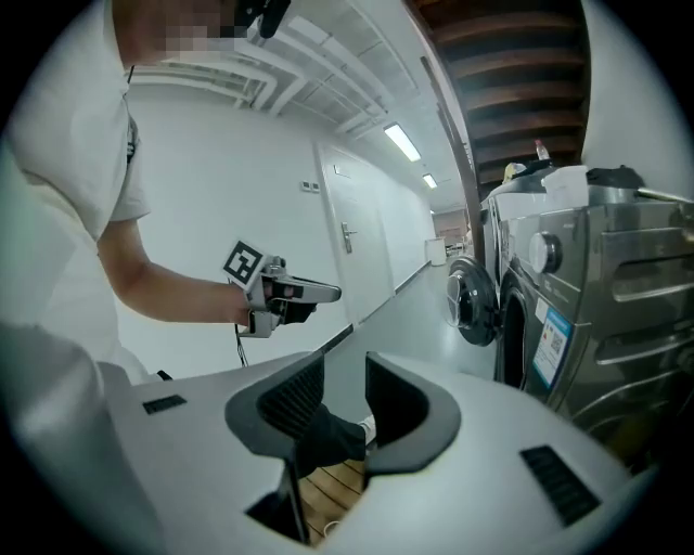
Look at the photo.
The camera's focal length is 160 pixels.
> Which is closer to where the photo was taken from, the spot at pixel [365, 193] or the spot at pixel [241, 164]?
The nearer one is the spot at pixel [241, 164].
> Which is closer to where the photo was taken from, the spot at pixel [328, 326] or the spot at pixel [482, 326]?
The nearer one is the spot at pixel [482, 326].
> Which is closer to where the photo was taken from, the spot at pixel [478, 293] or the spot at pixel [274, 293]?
The nearer one is the spot at pixel [274, 293].
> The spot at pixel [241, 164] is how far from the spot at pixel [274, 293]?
Straight line: 127.2 cm.
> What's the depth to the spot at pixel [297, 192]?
131.5 cm.
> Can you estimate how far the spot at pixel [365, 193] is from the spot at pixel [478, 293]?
Approximately 198.1 cm.
